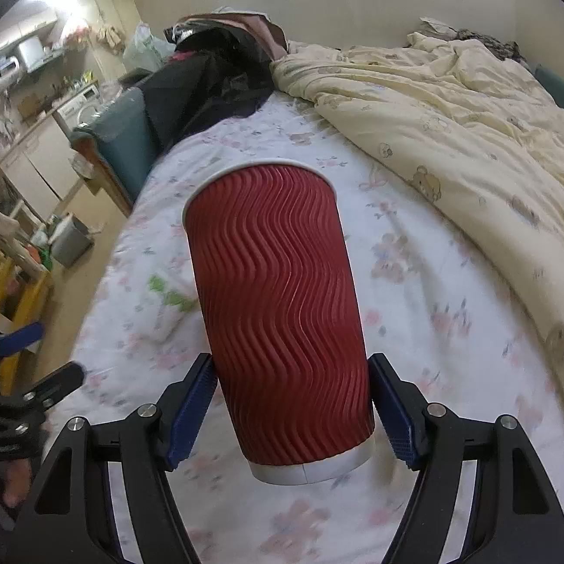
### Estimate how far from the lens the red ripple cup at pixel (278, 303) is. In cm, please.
Approximately 9.0 cm

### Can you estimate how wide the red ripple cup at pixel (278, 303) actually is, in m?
Approximately 0.062 m

